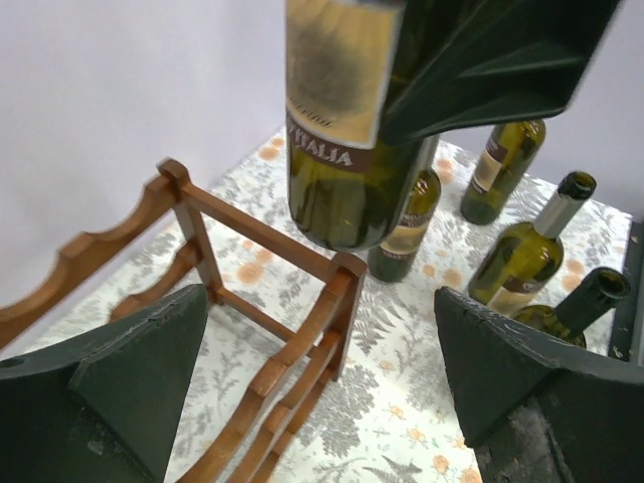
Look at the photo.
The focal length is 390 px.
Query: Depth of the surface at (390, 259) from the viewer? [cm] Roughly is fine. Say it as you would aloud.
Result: Fifty-eight centimetres
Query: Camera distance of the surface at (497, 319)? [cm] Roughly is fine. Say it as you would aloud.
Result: Eleven centimetres
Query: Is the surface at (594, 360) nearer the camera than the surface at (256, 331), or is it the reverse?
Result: The surface at (594, 360)
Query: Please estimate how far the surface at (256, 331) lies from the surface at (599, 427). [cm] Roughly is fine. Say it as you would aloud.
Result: Fifty-four centimetres
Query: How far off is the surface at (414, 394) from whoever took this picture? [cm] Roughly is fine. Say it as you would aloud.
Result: Fifty-three centimetres
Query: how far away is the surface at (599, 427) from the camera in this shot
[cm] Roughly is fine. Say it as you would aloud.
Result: Six centimetres
